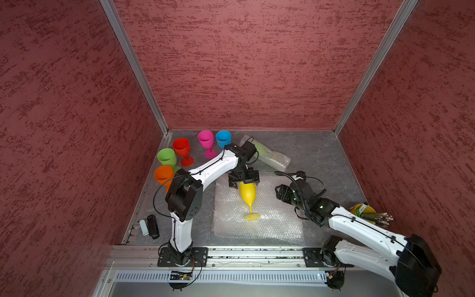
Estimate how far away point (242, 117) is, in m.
1.169
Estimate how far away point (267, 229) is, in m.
0.805
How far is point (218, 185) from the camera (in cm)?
92.8
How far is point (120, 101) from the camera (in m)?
0.820
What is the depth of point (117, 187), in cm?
79.4
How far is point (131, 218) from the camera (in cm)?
90.7
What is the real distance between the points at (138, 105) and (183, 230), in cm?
72.6
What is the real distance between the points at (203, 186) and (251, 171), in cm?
34.0
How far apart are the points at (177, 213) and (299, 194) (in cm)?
39.7
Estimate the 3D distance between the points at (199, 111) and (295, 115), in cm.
62.0
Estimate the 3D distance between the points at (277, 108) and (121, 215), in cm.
99.9
